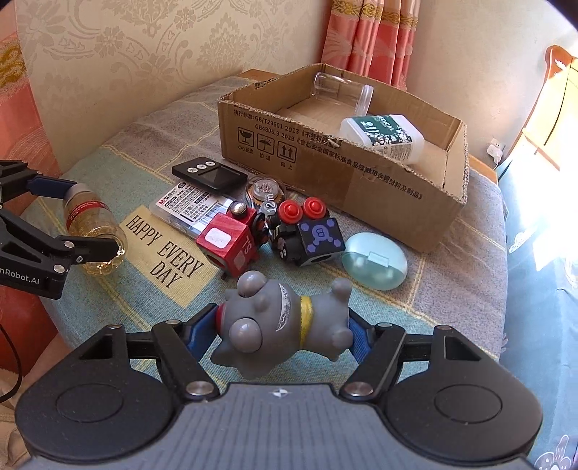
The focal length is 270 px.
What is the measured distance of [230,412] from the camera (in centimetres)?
4.7

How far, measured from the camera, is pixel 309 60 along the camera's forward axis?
745 millimetres

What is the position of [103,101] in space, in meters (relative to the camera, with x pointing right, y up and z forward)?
(-0.258, 0.213, 0.287)

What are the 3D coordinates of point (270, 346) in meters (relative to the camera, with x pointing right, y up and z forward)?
(-0.004, -0.043, 0.112)

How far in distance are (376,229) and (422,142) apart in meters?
0.12

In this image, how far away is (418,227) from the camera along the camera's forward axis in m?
0.22

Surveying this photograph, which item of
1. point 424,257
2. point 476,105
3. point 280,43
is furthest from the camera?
point 476,105

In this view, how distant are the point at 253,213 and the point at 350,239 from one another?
0.09 meters

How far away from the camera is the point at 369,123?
0.877ft

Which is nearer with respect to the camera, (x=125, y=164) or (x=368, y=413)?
(x=368, y=413)

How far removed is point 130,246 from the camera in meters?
0.22

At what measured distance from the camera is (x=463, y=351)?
0.07 meters

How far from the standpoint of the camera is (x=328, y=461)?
0.03 meters

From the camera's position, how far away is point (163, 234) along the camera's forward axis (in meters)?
0.23

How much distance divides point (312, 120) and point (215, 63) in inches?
11.27

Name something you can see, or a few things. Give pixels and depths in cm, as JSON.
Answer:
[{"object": "toy train", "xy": [231, 239], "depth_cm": 17.7}]

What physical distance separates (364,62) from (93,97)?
2.703ft

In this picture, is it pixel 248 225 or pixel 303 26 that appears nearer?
pixel 248 225
